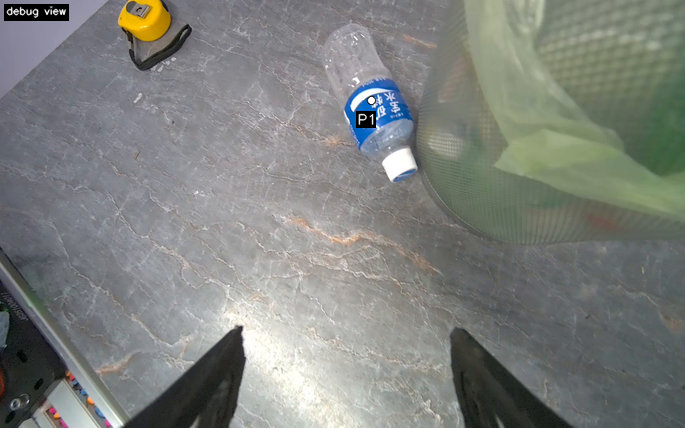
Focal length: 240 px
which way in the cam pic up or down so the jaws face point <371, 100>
Should be up.
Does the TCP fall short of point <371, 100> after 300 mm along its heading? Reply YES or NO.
NO
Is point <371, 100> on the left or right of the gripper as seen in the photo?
Looks like right.
